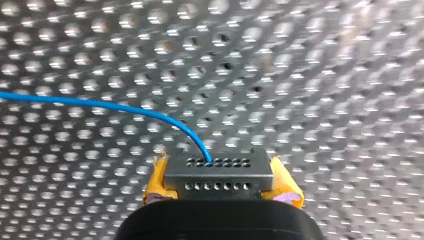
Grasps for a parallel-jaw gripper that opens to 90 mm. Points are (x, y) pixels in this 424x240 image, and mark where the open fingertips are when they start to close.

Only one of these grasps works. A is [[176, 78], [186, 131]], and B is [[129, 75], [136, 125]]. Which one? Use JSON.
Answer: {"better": "B", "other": "off_balance"}

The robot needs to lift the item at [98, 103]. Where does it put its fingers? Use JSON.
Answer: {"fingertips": [[97, 79], [119, 122]]}

